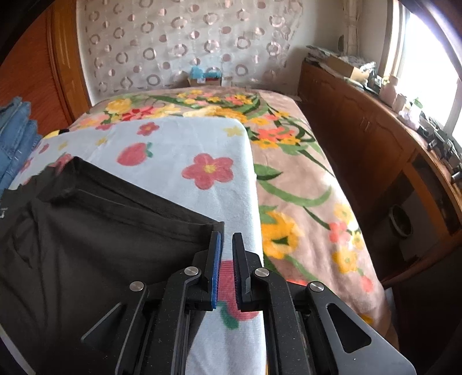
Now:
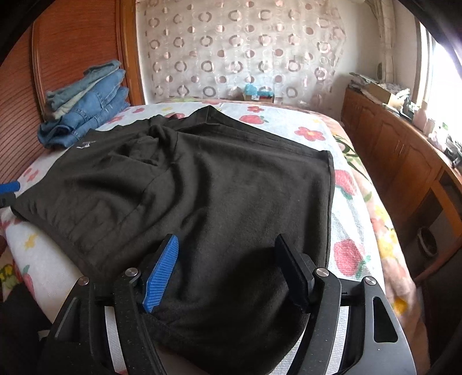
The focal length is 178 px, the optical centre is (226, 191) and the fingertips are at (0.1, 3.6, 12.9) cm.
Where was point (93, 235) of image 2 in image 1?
out of view
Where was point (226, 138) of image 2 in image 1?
[86, 212]
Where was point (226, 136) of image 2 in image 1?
[86, 209]
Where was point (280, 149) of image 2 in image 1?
[139, 230]
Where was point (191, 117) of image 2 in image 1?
[60, 177]
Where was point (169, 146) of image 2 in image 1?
[38, 235]
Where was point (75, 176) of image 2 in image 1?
out of view
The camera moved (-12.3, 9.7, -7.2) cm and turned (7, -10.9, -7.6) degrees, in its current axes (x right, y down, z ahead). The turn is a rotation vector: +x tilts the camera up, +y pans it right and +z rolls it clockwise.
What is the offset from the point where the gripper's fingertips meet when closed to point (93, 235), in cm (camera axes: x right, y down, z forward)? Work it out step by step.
Match in image 1: out of view, so can't triangulate
Depth ≈ 11.8 cm
Right of the camera ≈ -11.3 cm
Down from the camera ≈ 3.8 cm
Offset = (right, down, depth) − fingertips = (-11.3, 3.8, 11.8) − (0.1, 3.6, 12.9) = (-11.4, 0.2, -1.1) cm
Between the fingers? no
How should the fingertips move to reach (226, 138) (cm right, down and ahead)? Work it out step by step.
Match in image 1: (86, 212)
Lens distortion: too large to triangulate
Depth ≈ 23.5 cm
Right of the camera ≈ 0.1 cm
Down from the camera ≈ -7.2 cm
Offset = (right, down, depth) − fingertips = (0.1, -7.2, 23.5) − (0.1, 3.6, 12.9) = (0.0, -10.8, 10.6) cm
Between the fingers? no
